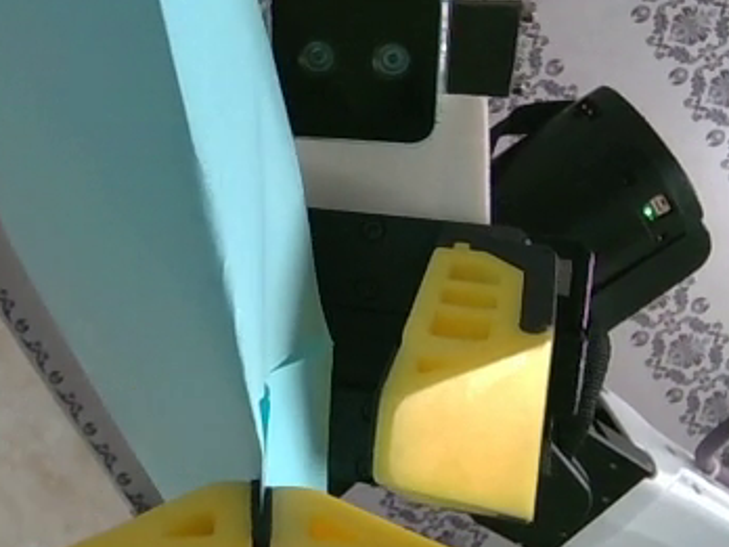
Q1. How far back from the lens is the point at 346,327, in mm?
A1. 212

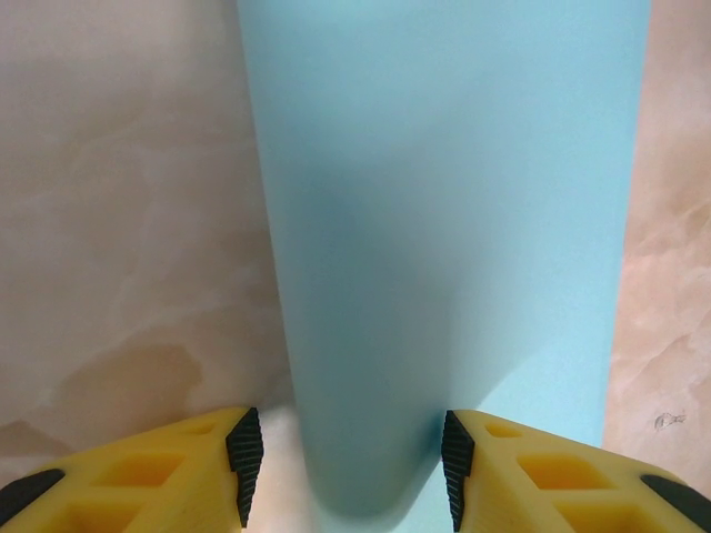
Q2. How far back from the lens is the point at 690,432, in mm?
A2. 148

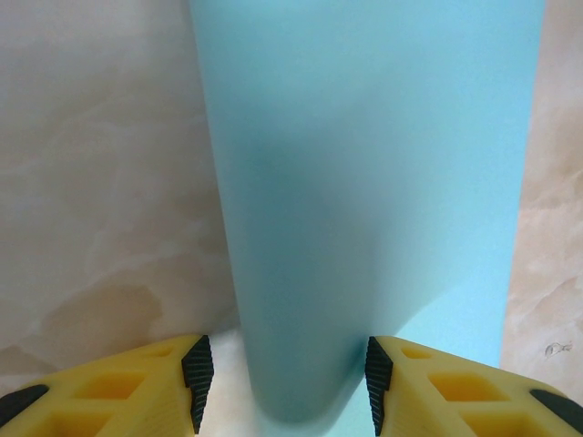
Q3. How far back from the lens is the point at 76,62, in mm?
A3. 67

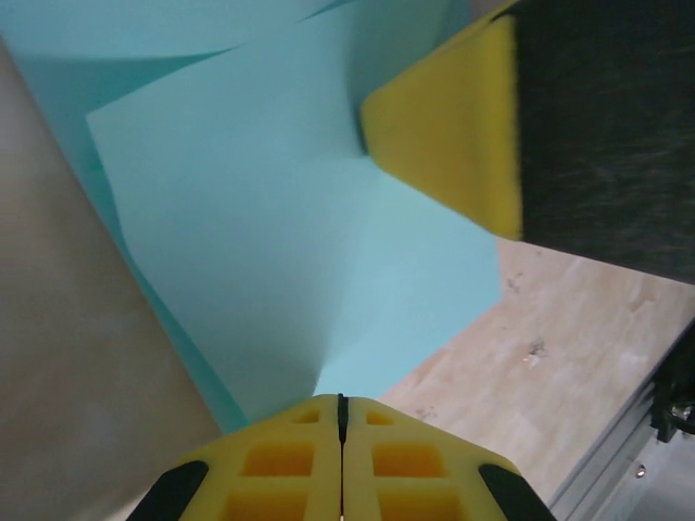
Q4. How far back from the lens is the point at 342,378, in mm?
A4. 112

